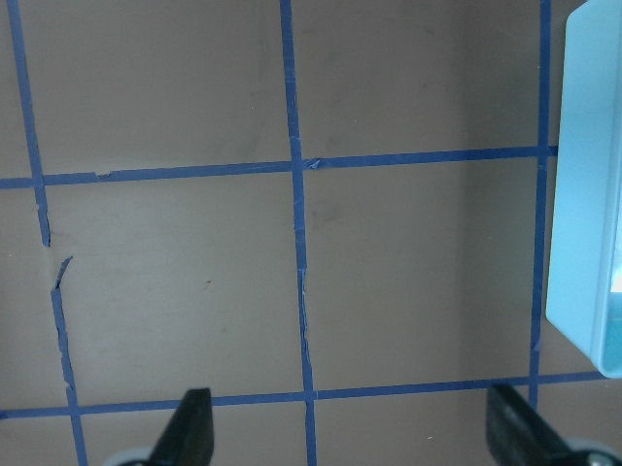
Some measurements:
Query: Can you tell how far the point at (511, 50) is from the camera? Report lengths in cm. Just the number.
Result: 41.9
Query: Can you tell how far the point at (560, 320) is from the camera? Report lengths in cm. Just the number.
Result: 43.5
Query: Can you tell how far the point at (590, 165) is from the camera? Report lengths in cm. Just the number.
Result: 38.1
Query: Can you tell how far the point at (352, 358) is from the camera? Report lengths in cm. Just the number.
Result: 47.4
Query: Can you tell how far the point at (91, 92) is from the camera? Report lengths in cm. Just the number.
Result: 41.7
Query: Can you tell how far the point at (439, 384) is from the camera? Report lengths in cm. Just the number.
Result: 48.2
